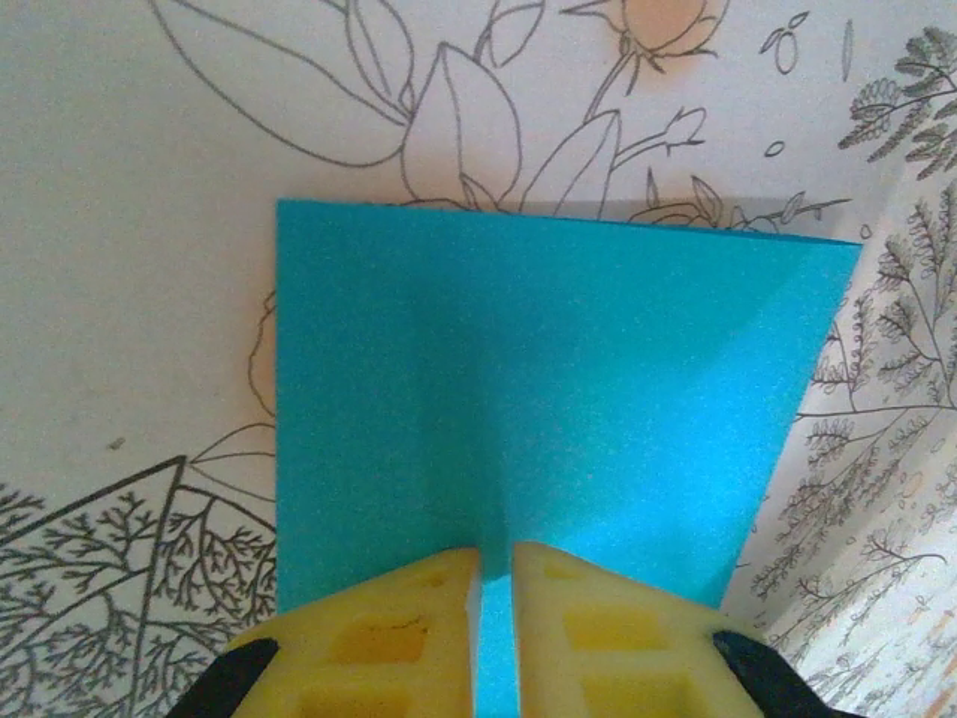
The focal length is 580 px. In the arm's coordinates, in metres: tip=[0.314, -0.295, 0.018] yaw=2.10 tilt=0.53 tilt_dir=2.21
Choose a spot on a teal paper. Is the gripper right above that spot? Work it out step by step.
Teal paper: at (497, 380)
Where the gripper would land: (489, 567)
Error right in the image ≈ 0.000 m
Error up in the image ≈ 0.034 m
Image right, in the arm's axes = (cos(yaw), sin(yaw)) = (cos(2.10), sin(2.10)) = (-0.505, 0.863)
Image up, in the arm's axes = (-sin(yaw), cos(yaw)) = (-0.863, -0.505)
Move = error right × image right + error up × image up = 0.000 × (-0.505, 0.863) + 0.034 × (-0.863, -0.505) = (-0.029, -0.017) m
New position = tip + move = (0.314, -0.295) + (-0.029, -0.017) = (0.285, -0.312) m
Length of the move = √((-0.029)² + (-0.017)²) = 0.034 m
Lined up (within 0.02 m)? 0.034 ≥ 0.02, so no
